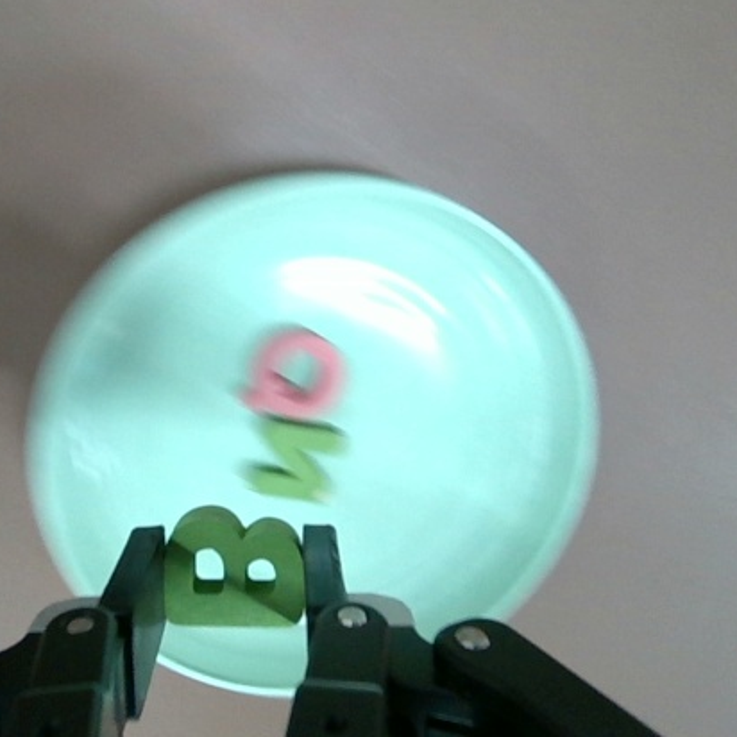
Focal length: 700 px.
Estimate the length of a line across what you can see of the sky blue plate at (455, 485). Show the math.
Real size ≈ 19.1 cm
Edges: (46, 362), (596, 430)
Size in pixels = √((596 - 46)² + (430 - 362)²) = 554 px
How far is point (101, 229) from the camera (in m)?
0.236
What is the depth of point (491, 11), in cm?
23.5
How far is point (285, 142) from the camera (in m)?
0.236
